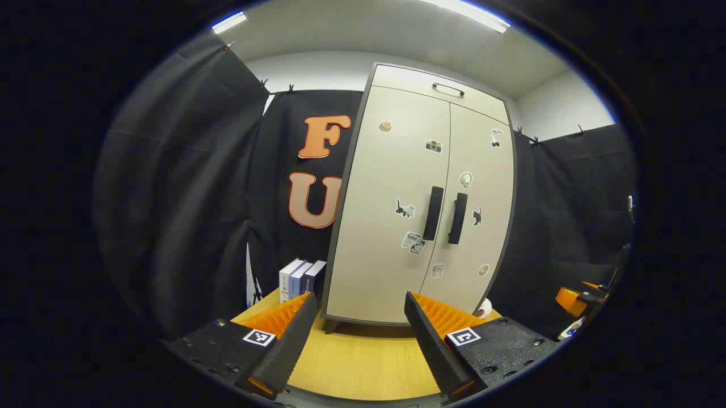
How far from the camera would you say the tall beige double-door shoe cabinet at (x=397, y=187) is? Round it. 18in
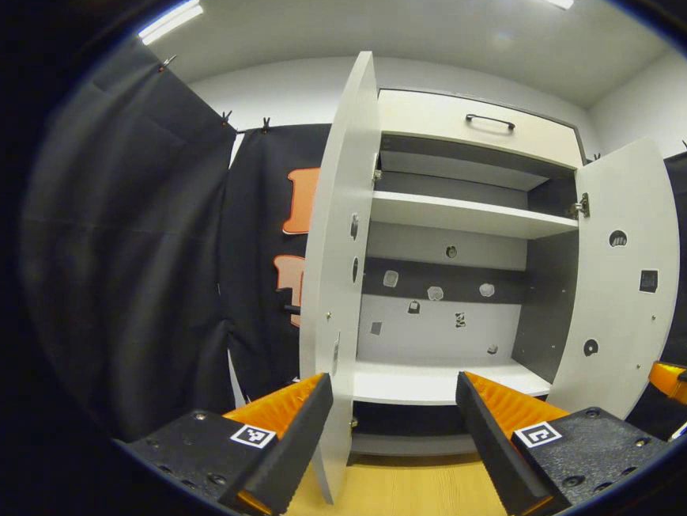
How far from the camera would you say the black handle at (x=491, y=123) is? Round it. 10in
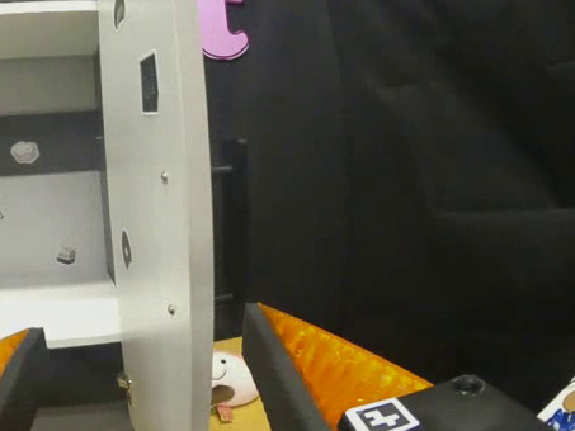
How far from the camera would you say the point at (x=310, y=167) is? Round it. 17in
